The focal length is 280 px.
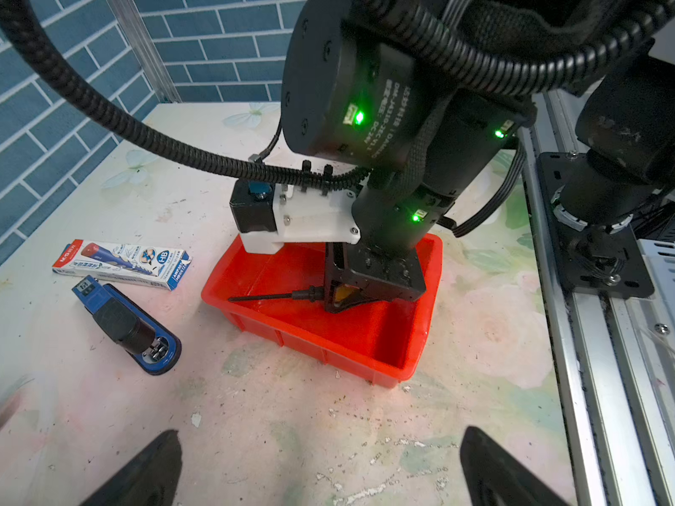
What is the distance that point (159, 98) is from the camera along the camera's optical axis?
65.6 cm

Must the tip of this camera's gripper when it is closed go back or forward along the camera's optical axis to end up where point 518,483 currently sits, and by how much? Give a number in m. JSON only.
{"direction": "back", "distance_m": 0.024}

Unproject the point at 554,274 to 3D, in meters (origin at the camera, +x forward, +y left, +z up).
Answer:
(0.306, -0.222, -0.022)

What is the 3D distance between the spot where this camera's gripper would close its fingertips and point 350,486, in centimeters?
16.8

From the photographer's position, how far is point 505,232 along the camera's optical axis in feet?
1.13

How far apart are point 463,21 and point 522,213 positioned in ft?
1.02

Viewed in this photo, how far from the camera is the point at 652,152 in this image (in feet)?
0.77

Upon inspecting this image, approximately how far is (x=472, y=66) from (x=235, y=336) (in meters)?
0.28

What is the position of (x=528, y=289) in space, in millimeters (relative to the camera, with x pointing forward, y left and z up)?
(301, -194, -37)

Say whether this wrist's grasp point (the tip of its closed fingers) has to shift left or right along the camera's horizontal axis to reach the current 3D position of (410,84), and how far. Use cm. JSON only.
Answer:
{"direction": "right", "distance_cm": 3.4}

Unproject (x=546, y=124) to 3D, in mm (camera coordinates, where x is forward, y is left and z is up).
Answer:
(435, -297, 170)

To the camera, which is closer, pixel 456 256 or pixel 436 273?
pixel 436 273

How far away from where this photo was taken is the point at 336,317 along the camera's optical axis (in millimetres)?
292

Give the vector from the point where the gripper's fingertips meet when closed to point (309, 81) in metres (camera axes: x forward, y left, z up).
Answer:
(0.027, 0.005, 0.121)

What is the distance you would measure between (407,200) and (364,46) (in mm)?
86

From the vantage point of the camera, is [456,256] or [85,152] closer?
[456,256]

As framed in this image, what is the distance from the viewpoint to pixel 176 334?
0.971 ft

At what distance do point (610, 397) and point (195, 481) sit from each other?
1.145 ft

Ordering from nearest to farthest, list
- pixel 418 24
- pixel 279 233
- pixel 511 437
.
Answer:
pixel 418 24 → pixel 279 233 → pixel 511 437

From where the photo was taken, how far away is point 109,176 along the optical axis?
0.48 meters

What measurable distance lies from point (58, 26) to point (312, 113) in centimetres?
63.9

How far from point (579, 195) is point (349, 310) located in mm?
259

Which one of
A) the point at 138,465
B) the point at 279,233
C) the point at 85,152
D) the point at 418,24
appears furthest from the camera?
the point at 85,152

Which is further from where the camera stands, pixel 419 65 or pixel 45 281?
pixel 45 281

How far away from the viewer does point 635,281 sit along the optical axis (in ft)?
0.95

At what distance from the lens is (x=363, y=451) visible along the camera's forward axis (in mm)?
225

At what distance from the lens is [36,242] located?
39.6cm
